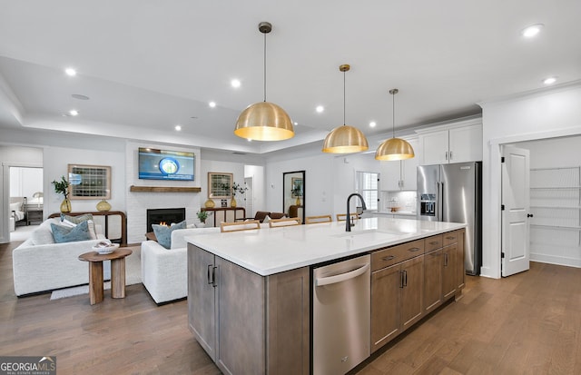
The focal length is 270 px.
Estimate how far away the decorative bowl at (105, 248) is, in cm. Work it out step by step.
Opposite edges: (92, 247), (118, 247)
Real size ~ 31.8 cm
Size in the image = 118 - 92 = 26 px
Distance from the camera = focal length * real size / size in the image = 270 * 31.8 / 26 = 330.2 cm
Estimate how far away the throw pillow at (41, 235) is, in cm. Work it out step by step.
Opposite edges: (30, 236), (52, 236)
Real size ~ 27.8 cm
Size in the image = 52 - 30 = 22 px
Distance from the camera = focal length * real size / size in the image = 270 * 27.8 / 22 = 341.2 cm
